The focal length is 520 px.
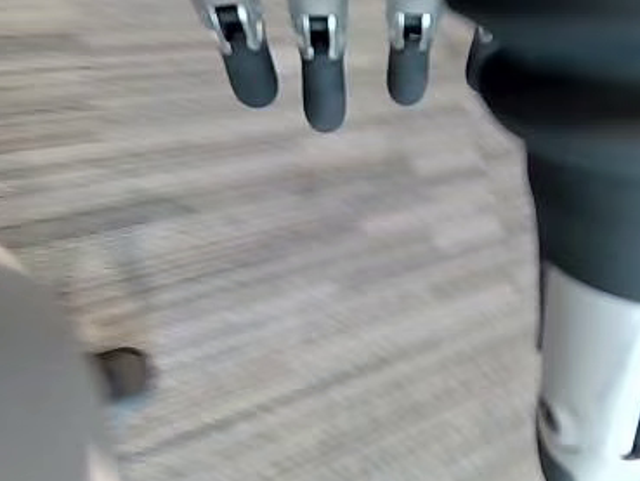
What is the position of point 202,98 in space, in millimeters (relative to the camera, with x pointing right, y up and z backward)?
(-129, 160, -591)

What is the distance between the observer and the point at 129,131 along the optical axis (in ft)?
1.85

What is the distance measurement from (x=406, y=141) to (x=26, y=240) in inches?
17.01

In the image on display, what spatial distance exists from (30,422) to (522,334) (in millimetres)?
620

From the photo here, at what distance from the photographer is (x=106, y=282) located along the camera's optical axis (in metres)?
0.54

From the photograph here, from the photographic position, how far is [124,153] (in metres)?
0.56

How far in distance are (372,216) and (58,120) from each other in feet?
1.14

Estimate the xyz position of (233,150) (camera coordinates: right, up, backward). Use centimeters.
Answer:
(-9.5, 10.3, -59.4)

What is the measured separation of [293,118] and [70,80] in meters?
0.23

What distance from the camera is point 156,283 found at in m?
0.55

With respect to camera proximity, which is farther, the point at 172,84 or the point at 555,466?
the point at 172,84

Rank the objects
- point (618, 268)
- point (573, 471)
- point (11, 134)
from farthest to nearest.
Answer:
1. point (11, 134)
2. point (573, 471)
3. point (618, 268)

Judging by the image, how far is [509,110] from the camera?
5.7 cm

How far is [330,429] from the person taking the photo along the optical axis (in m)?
0.59

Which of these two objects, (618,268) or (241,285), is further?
(241,285)

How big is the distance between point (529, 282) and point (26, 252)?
0.59 m

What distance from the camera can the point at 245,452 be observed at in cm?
55.5

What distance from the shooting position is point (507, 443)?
2.142 ft

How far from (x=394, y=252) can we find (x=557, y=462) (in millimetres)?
565

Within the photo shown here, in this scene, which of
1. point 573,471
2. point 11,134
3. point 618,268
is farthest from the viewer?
point 11,134

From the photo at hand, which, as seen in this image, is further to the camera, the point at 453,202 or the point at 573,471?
the point at 453,202

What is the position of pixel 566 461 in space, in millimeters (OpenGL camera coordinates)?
(38, -34, -79)

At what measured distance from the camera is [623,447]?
71 millimetres
